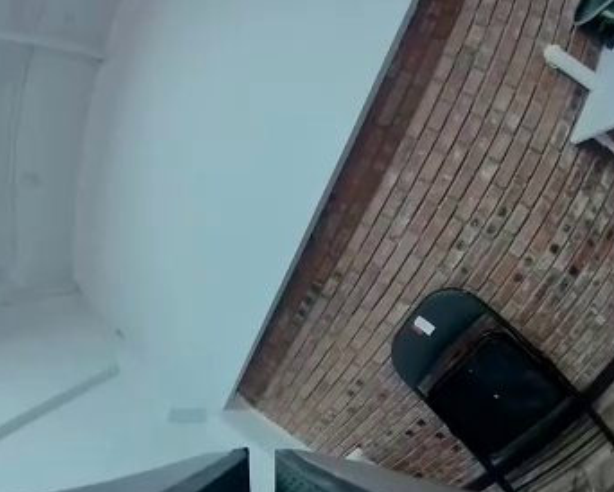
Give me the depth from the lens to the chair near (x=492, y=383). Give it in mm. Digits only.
802

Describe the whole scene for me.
The view is tilted and shows a room with a red-brown brick wall and a large, plain white surface beside it. A black folding chair is in front of the bricks at the lower right, and part of a white object shows at the upper right. The tips of a dark gripper poke in at the bottom edge.

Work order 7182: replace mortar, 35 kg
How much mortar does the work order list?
The work order lists 35 kg of mortar.

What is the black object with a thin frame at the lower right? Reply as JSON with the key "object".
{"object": "folding chair"}

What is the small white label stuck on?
The small white label is on the backrest of the black folding chair.

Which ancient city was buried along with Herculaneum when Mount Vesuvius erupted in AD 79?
Pompeii

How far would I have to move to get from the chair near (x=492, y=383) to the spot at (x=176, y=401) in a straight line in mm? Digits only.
1535

